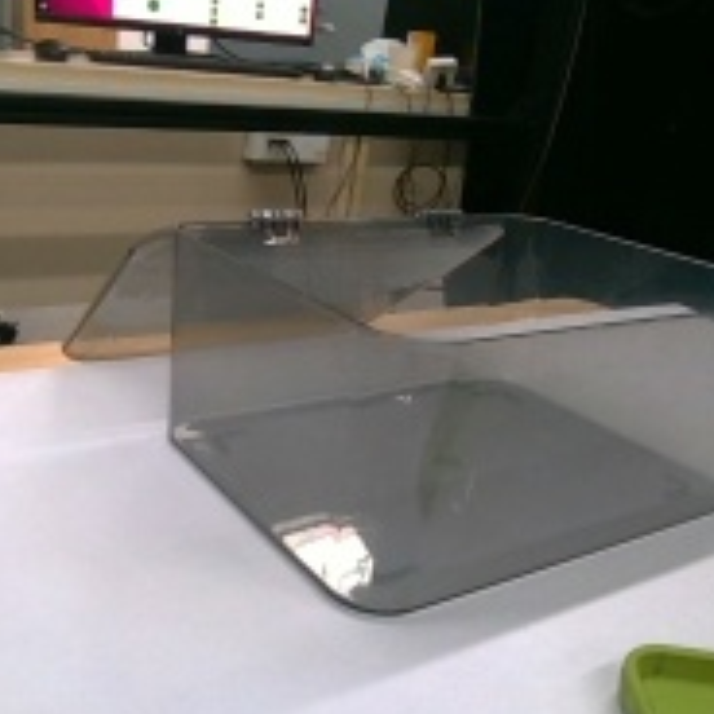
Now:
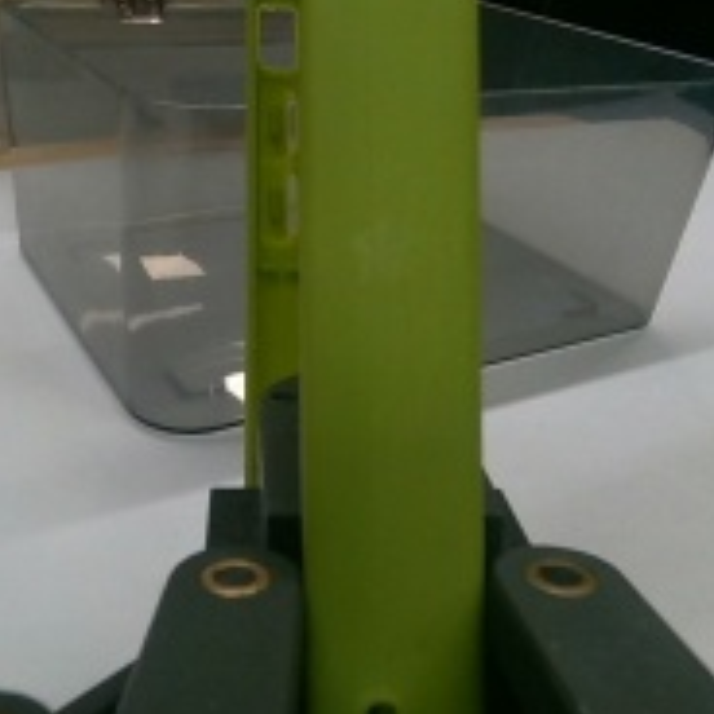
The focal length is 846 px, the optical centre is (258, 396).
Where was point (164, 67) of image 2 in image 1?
[293, 279]
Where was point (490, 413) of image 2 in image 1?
[634, 590]
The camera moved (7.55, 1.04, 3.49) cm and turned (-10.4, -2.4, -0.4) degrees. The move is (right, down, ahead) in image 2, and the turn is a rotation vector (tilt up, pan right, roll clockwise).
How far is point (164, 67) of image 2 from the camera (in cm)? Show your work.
In image 1: (293, 279)
Lens distortion: small
With the camera's turn undone = (293, 279) rotated by (10.4, 2.4, 0.4) degrees = (332, 116)
Shift in x = 332 - 164 = 168 px
Pixels from centre = 332 - 258 = 74 px
Depth = (focal length * move right - pixels from centre * move ahead) / shift = (846 * 7.55 - 74 * 3.49) / 168 = (6387.3 - 258.26) / 168 = 6129.04 / 168 = 36.5 cm
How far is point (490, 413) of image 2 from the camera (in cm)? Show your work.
In image 1: (634, 590)
Lens distortion: small
With the camera's turn undone = (634, 590) rotated by (10.4, 2.4, 0.4) degrees = (666, 438)
Shift in x = 666 - 490 = 176 px
Pixels from centre = 666 - 258 = 408 px
Depth = (focal length * move right - pixels from centre * move ahead) / shift = (846 * 7.55 - 408 * 3.49) / 176 = (6387.3 - 1423.92) / 176 = 4963.38 / 176 = 28.2 cm
